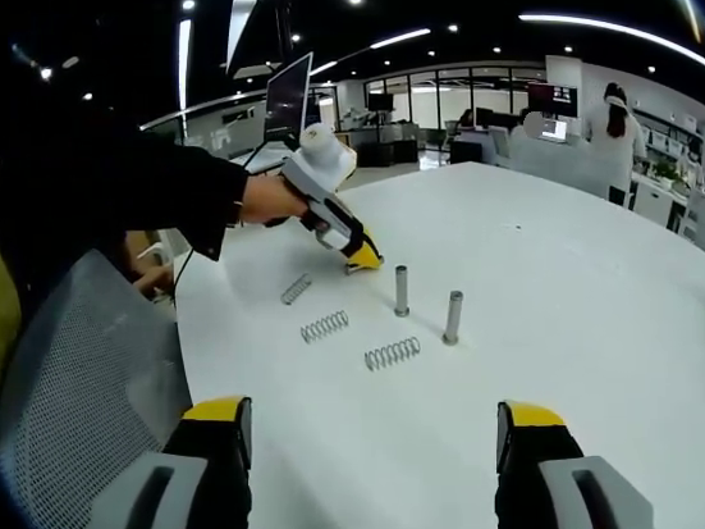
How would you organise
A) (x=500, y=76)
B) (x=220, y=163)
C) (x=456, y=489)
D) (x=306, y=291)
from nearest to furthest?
(x=456, y=489)
(x=220, y=163)
(x=306, y=291)
(x=500, y=76)

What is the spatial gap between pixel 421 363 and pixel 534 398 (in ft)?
0.37

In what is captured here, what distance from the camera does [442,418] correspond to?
18.2cm

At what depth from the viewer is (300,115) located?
1.822 feet

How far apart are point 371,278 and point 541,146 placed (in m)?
1.09

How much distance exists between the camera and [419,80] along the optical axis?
16.215ft

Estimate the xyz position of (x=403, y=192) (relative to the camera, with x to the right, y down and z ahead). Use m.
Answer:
(0.136, -0.195, 0.706)

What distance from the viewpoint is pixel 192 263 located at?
507 mm

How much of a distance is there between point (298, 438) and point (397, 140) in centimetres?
524.5

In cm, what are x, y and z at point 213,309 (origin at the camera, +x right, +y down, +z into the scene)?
(-20.4, 6.1, 35.4)

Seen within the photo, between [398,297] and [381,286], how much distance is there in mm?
63

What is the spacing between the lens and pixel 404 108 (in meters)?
5.41

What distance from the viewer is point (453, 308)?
228 mm

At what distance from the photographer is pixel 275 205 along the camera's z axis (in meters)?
0.30

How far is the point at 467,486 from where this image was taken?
0.419ft

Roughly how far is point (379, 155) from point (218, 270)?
4.67 metres

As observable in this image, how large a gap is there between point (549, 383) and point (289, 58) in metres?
5.42

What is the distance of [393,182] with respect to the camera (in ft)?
2.67

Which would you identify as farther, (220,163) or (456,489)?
(220,163)

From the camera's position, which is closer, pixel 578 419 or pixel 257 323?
pixel 578 419

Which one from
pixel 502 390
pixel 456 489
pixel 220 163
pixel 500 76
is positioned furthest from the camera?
pixel 500 76

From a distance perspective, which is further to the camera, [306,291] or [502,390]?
[306,291]

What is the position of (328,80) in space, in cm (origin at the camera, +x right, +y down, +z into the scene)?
(-62.7, -428.8, 523.2)
